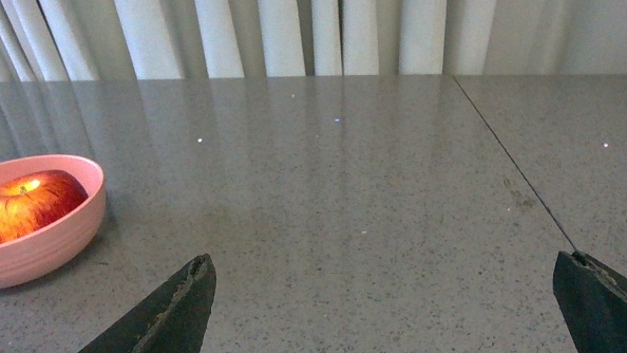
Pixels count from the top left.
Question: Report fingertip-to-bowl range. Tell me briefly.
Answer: Estimated at 26.8 centimeters.

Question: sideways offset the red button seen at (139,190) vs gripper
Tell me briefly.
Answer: I don't see a red button.

